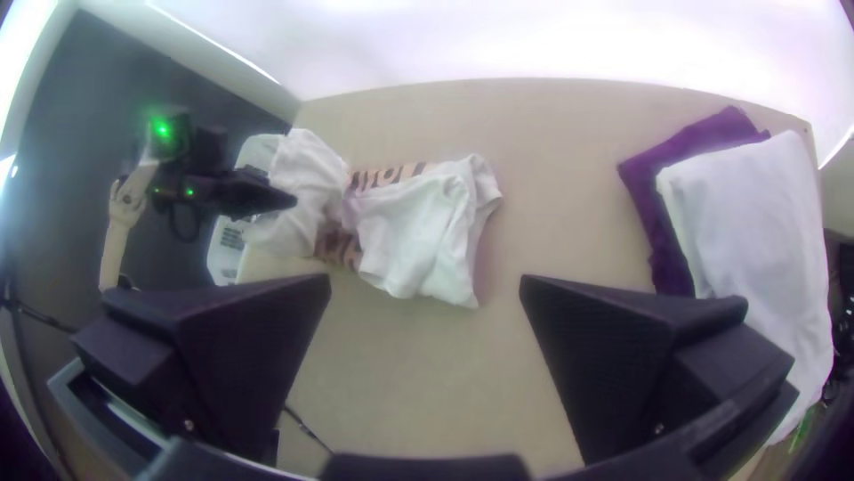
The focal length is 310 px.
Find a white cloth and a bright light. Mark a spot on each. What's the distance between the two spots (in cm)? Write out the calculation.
White cloth: at (416, 217), depth ≈ 44.8 cm
Bright light: at (268, 76), depth ≈ 106.3 cm
Gap across the image ≈ 84.8 cm
Depth gap = 106.3 − 44.8 = 61.5 cm
Total distance = √(gap across the image² + depth gap²) = √(84.8² + 61.5²) = 104.8 cm
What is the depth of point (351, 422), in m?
0.431
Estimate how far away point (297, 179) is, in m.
0.355
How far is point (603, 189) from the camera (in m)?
0.342
